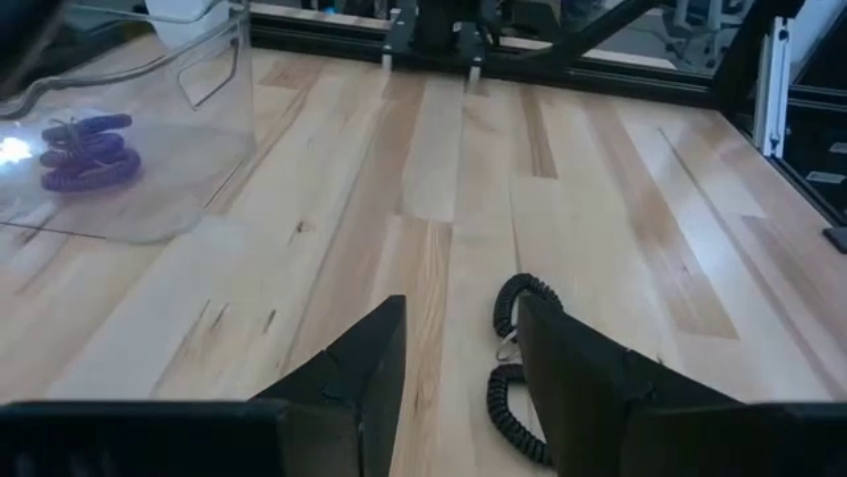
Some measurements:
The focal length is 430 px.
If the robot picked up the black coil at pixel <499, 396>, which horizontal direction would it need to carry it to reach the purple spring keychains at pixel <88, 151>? left
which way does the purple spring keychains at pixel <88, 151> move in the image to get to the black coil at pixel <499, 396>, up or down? down
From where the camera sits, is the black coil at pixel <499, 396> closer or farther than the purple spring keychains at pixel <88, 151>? closer
